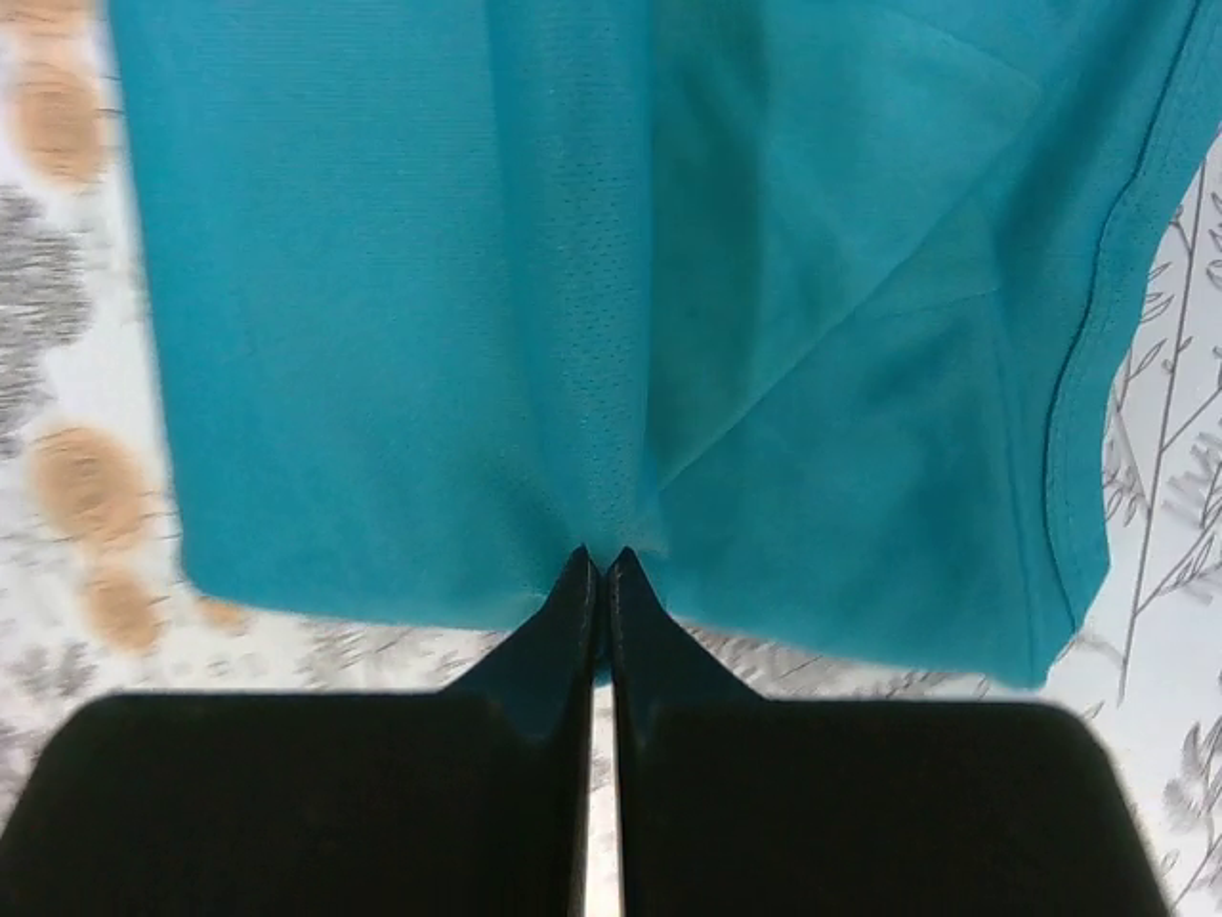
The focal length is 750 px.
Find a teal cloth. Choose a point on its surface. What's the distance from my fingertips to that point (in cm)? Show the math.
Where the fingertips would meet: pixel (604, 563), depth: about 14.9 cm
Teal cloth: pixel (749, 291), depth: about 17.5 cm
Ahead = object depth - fingertip depth = 17.5 - 14.9 = 2.6 cm
Right of the fingertips: about 3.3 cm
Down from the fingertips: about -6.0 cm
Total distance = sqrt(ahead^2 + right^2 + down^2) = sqrt(2.6^2 + 3.3^2 + (-6.0)^2) = 7.3 cm
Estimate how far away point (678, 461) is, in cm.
18.9
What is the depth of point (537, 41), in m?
0.139
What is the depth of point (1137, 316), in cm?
16.6
